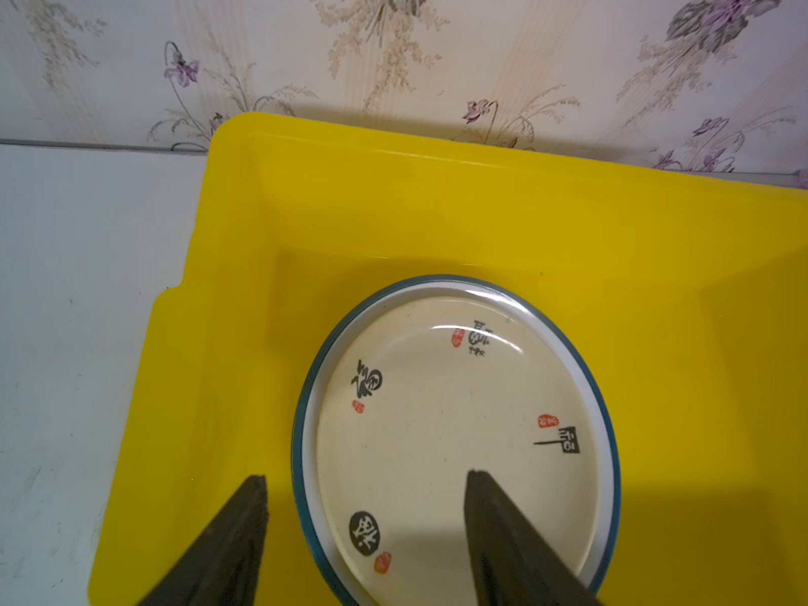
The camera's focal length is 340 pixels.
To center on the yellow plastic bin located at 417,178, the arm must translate right.
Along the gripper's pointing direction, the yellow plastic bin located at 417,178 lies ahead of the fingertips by 5 inches.
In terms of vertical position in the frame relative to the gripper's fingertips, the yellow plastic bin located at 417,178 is further up.
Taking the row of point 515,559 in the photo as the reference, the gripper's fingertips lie above it.
